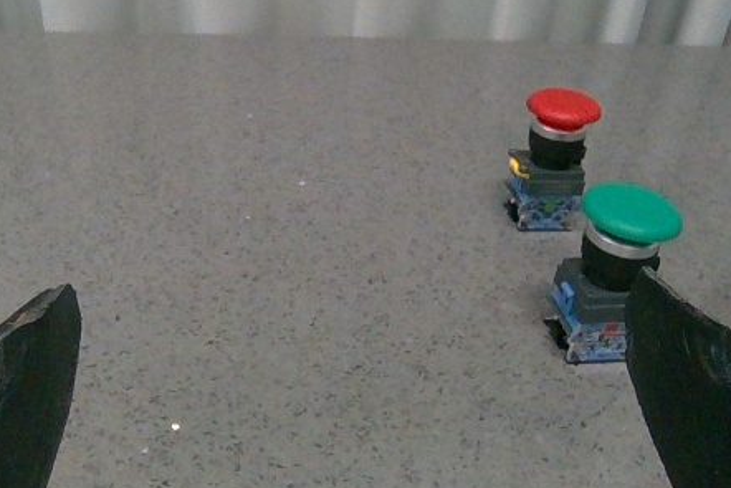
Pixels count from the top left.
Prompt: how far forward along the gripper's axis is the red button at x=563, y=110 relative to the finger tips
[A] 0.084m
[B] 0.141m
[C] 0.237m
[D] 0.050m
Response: C

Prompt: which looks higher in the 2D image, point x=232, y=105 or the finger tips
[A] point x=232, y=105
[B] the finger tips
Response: A

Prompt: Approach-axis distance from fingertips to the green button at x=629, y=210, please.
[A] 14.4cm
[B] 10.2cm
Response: A

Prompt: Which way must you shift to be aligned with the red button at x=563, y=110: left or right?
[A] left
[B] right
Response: B

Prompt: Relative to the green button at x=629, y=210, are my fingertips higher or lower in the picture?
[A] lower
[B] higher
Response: A

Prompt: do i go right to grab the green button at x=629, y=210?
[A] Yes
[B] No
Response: A

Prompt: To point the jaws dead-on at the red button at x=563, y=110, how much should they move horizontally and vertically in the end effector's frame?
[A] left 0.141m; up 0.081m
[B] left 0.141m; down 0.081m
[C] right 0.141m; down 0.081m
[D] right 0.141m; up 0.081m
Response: C

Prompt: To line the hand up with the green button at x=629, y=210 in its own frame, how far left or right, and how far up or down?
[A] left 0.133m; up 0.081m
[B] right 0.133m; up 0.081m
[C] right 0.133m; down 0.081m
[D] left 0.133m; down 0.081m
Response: C

